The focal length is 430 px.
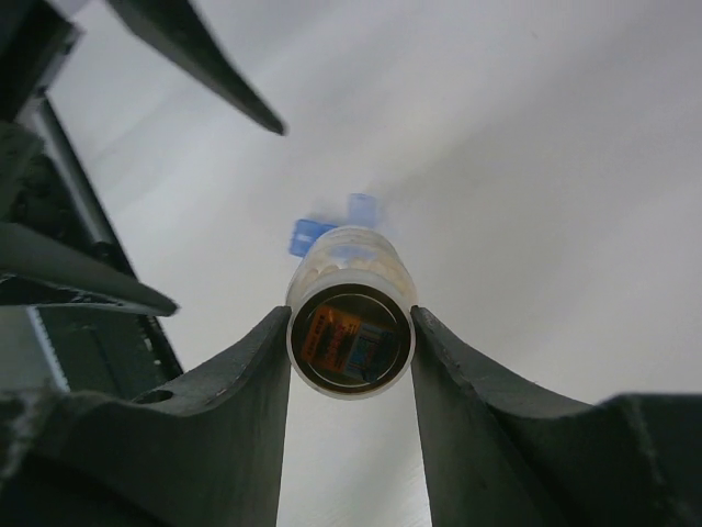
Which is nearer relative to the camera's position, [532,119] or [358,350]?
[358,350]

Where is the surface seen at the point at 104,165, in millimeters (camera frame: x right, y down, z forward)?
(-328, -132, 555)

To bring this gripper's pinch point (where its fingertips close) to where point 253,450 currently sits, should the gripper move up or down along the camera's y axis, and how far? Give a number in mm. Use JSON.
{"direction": "down", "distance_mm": 21}

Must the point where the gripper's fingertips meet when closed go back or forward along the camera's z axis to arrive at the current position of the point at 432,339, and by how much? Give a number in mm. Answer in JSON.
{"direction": "back", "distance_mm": 41}

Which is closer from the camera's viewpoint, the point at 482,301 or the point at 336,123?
the point at 482,301

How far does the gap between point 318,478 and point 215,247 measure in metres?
0.276

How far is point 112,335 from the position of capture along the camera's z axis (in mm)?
508

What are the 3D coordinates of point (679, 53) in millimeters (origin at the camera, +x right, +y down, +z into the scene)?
(315, -208, 414)

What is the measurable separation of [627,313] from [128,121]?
0.618 meters

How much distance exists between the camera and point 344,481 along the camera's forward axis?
0.425 meters

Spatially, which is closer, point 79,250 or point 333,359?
point 333,359

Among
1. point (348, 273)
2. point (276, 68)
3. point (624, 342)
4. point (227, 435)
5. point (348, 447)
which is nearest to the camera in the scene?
point (227, 435)

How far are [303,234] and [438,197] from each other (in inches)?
5.77

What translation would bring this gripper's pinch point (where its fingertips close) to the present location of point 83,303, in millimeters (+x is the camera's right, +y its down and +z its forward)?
(-106, -2, 18)

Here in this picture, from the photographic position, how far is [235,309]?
48.1 cm

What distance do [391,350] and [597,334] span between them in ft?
1.101

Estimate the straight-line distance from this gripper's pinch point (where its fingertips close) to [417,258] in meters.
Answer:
0.301

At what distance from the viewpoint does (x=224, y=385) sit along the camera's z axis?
8.0 centimetres

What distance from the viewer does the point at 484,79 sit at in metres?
0.456

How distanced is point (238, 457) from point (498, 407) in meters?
0.046

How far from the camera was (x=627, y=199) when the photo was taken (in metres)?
0.405

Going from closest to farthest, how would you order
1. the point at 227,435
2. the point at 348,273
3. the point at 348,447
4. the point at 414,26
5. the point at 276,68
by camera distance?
the point at 227,435 < the point at 348,273 < the point at 348,447 < the point at 414,26 < the point at 276,68

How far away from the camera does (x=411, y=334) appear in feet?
0.440

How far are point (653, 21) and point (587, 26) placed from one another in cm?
5.9

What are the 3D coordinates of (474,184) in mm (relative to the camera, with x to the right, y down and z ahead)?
(122, -84, 441)

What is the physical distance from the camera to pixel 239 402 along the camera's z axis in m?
0.078

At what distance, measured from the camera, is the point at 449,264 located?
434mm
